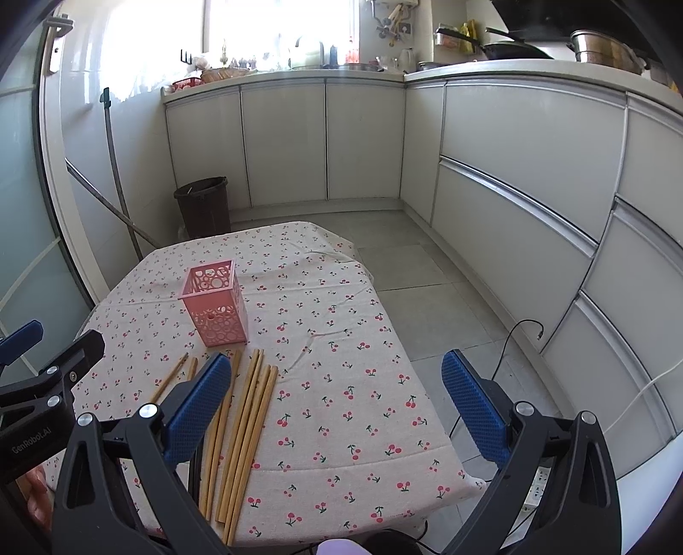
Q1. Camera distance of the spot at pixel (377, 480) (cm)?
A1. 21.1 cm, roughly.

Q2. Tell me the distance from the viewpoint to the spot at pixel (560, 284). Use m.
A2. Around 0.444 m.

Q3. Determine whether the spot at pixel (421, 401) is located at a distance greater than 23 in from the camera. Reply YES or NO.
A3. NO.

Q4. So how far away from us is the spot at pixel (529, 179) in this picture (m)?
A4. Looks like 0.490 m.

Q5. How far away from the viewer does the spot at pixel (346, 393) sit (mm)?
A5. I'd say 302 mm.

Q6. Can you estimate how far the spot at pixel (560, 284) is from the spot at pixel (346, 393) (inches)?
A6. Straight line: 21.3 in.

